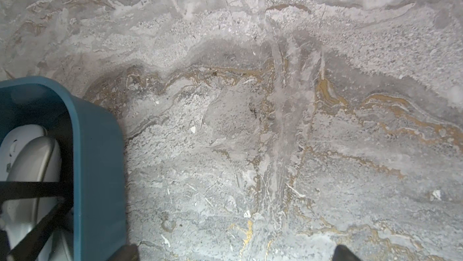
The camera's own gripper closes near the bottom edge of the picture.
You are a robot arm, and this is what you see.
the storage box seen at (95, 174) lateral position vs fingertips (m; positive means right): -0.11
the silver-grey computer mouse seen at (34, 158) L-R distance from jaws (m; positive means right): -0.18
